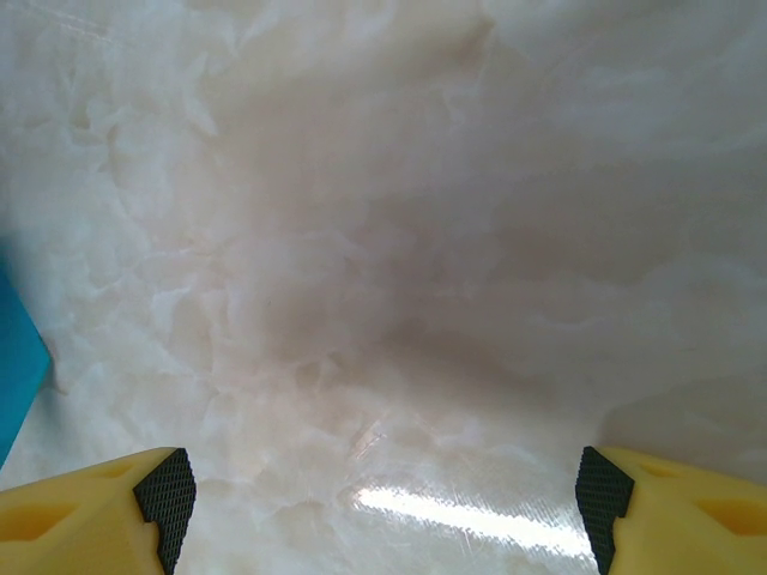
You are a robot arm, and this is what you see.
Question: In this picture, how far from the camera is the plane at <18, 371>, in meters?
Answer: approx. 0.193 m

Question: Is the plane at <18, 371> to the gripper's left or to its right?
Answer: left

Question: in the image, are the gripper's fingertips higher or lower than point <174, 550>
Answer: higher

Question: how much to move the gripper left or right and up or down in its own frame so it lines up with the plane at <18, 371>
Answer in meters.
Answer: 0.151 m left, then 0.041 m down

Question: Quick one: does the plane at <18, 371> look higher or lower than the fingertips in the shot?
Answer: higher

